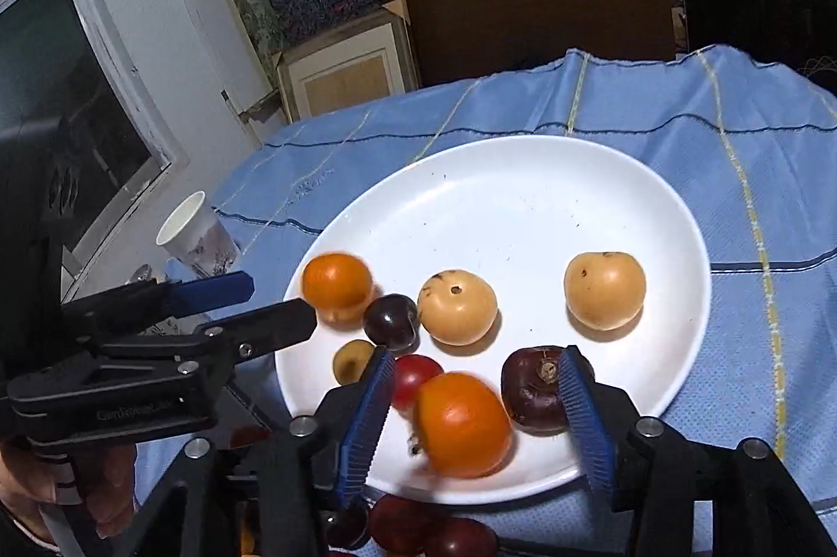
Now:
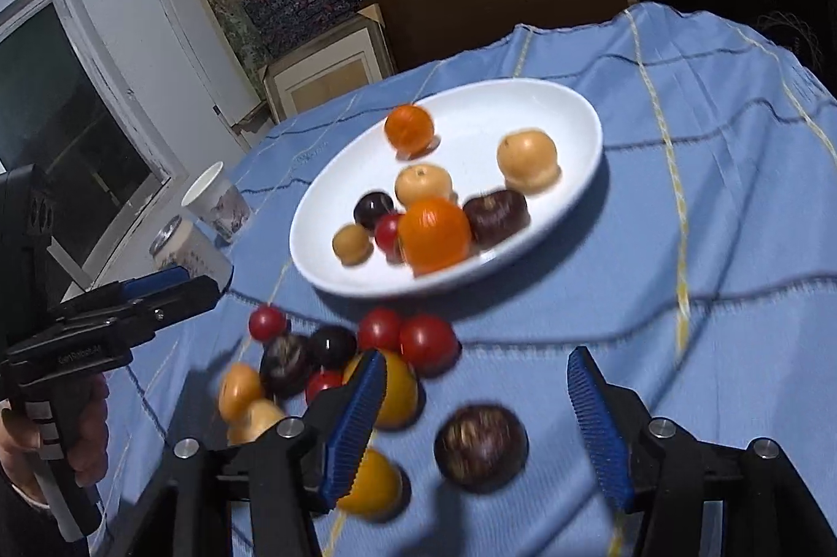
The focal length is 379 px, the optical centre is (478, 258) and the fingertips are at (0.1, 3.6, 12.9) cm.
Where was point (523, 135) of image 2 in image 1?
[608, 263]
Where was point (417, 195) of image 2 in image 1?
[450, 324]
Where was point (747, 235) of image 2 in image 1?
out of view
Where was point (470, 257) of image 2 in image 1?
[513, 462]
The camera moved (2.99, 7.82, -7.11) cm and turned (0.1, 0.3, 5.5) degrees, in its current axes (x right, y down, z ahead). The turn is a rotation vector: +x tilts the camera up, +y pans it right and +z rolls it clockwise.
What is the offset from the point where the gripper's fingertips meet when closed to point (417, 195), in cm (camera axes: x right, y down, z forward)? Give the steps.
Match in image 1: (450, 324)
Lens distortion: small
Corrected for the turn = (450, 324) rotated by (-0.1, -0.3, -5.5) degrees = (454, 327)
Disparity in y = 327 - 195 = 132 px
Pixels from centre = 327 - 258 = 69 px
Depth = (focal length · move down - pixels from centre · move ahead) / disparity = (379 · 7.82 - 69 · (-7.11)) / 132 = (2963.78 - (-490.59)) / 132 = 3454.37 / 132 = 26.2 cm
Right of the camera ≈ -4.3 cm
Down from the camera ≈ -4.5 cm
From the fingertips = (right, down, depth) - fingertips = (-4.3, -4.5, 26.2) - (0.1, 3.6, 12.9) = (-4.4, -8.1, 13.3) cm
Between the fingers? no
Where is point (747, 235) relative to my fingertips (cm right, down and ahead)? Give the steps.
Match in image 1: out of view, so can't triangulate
Estimated depth ≈ 17.1 cm
Right of the camera ≈ 14.9 cm
Down from the camera ≈ -1.3 cm
From the fingertips = (right, down, depth) - fingertips = (14.9, -1.3, 17.1) - (0.1, 3.6, 12.9) = (14.8, -4.9, 4.2) cm
Between the fingers? no
